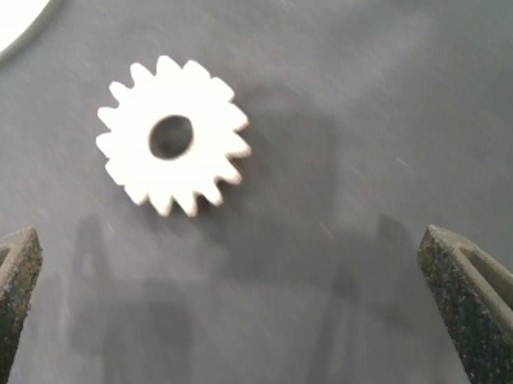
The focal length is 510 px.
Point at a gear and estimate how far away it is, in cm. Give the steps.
Location: (171, 141)
Edge pixels: (124, 186), (226, 84)
Span in the image = sqrt((226 - 124)^2 + (186 - 84)^2) = 144 px
Physical span ≈ 4.1 cm
Depth = focal length * physical span / span in the image = 510 * 4.1 / 144 = 14.5 cm
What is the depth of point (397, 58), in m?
0.152
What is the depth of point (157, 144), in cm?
14.6
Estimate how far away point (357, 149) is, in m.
0.160
